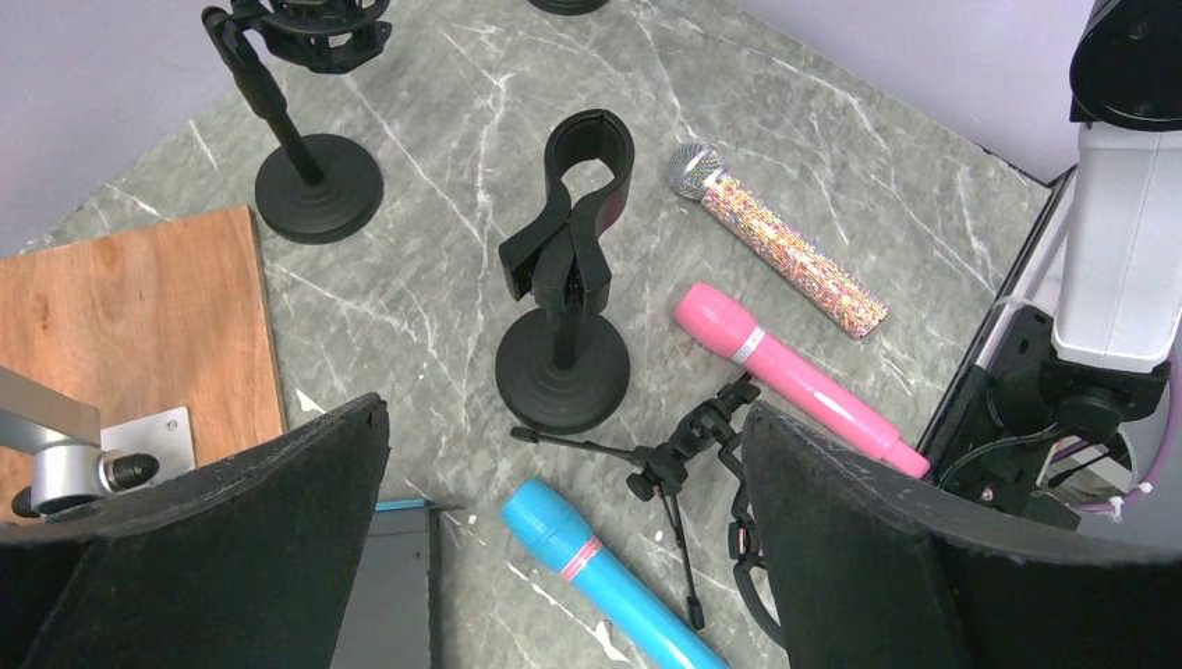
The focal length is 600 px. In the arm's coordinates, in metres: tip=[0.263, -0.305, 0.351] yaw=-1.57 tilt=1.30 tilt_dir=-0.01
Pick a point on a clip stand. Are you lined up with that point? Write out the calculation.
Clip stand: at (559, 351)
Where the gripper would land if it went straight down: (551, 533)
Error right in the image ≈ 0.000 m
Error up in the image ≈ 0.127 m
Image right, in the arm's axes = (cos(yaw), sin(yaw)) = (cos(-1.57), sin(-1.57)) = (0.001, -1.000)
Image up, in the arm's axes = (-sin(yaw), cos(yaw)) = (1.000, 0.001)
Move = error right × image right + error up × image up = 0.000 × (0.001, -1.000) + 0.127 × (1.000, 0.001) = (0.127, 0.000) m
New position = tip + move = (0.263, -0.305) + (0.127, 0.000) = (0.390, -0.305) m
Length of the move = √(0.127² + 0.000²) = 0.127 m
Lined up (within 0.02 m)? 0.127 ≥ 0.02, so no
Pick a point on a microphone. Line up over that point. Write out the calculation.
Microphone: at (719, 324)
Where the gripper would land if it went straight down: (551, 533)
Error right in the image ≈ 0.127 m
Error up in the image ≈ 0.162 m
Image right, in the arm's axes = (cos(yaw), sin(yaw)) = (cos(-1.57), sin(-1.57)) = (0.001, -1.000)
Image up, in the arm's axes = (-sin(yaw), cos(yaw)) = (1.000, 0.001)
Move = error right × image right + error up × image up = 0.127 × (0.001, -1.000) + 0.162 × (1.000, 0.001) = (0.162, -0.127) m
New position = tip + move = (0.263, -0.305) + (0.162, -0.127) = (0.425, -0.432) m
Length of the move = √(0.162² + (-0.127)²) = 0.206 m
Lined up before moving (within 0.02 m)? 0.206 ≥ 0.02, so no
